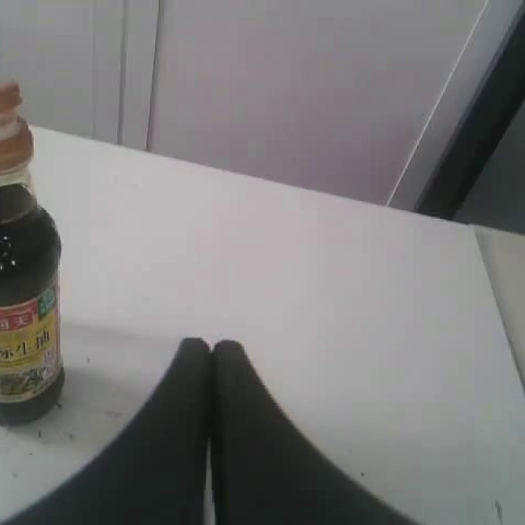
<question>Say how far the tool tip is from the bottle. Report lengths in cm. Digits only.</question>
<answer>21.3</answer>
